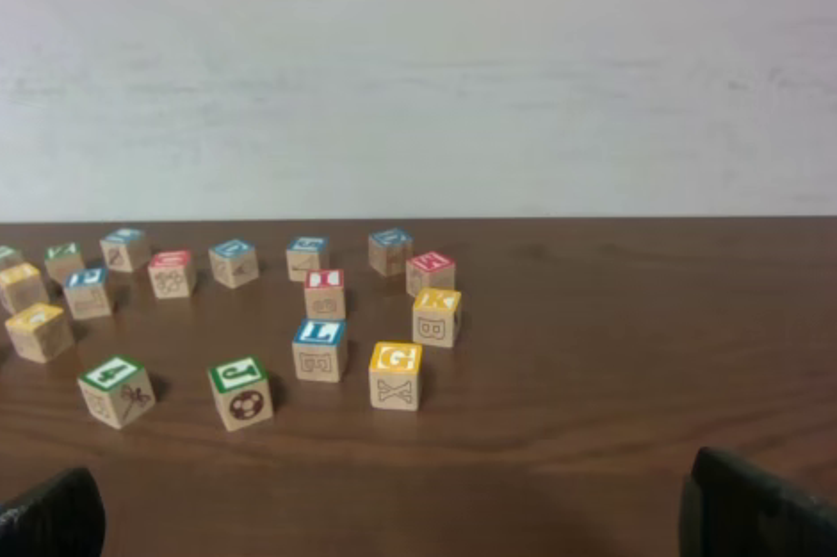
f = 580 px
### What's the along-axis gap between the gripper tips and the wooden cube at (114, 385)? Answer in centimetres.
About 22.0cm.

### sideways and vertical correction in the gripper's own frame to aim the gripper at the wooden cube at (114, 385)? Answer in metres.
0.161m to the left, 0.118m down.

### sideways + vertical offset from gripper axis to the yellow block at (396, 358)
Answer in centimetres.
0.8cm to the right, 10.8cm down.

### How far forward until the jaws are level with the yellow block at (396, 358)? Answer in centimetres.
About 23.8cm.

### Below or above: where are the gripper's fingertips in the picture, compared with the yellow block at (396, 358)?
Below.

